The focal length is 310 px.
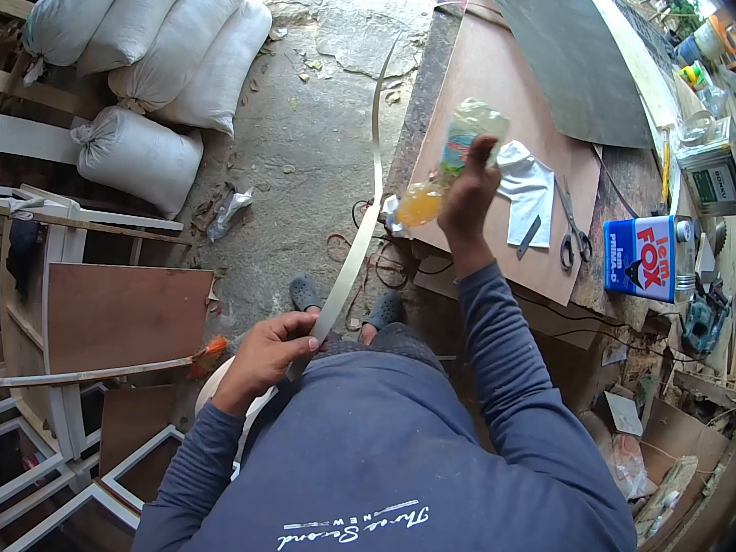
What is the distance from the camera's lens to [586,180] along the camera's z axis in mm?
566

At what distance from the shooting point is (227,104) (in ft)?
4.025

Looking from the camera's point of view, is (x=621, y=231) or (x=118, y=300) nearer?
(x=621, y=231)

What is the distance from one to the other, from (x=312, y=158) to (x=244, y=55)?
667 millimetres

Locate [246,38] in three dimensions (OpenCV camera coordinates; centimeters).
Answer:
(-56.2, -119.1, 110.6)

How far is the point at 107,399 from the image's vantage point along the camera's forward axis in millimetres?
999

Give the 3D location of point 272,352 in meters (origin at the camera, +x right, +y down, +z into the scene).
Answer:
(-0.113, 0.093, 0.349)

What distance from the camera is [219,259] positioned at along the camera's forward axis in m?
1.427

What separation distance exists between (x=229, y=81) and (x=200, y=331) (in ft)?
4.178

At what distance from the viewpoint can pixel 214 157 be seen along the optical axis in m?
1.372

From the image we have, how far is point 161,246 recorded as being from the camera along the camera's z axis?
1483mm

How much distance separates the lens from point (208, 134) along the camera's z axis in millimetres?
1360

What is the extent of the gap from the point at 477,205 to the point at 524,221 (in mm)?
322

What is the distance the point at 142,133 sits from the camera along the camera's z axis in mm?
961

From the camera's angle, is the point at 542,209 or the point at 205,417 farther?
the point at 542,209

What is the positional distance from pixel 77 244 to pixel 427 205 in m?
1.125

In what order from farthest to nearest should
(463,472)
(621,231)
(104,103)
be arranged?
(104,103) → (621,231) → (463,472)

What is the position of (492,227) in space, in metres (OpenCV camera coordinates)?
(0.249, -0.094, 0.574)

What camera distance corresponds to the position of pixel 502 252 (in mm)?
579

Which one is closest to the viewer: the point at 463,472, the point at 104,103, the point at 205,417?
the point at 463,472

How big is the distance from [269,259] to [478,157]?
127.2 cm

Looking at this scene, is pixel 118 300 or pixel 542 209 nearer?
pixel 542 209

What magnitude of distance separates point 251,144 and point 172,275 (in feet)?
2.445
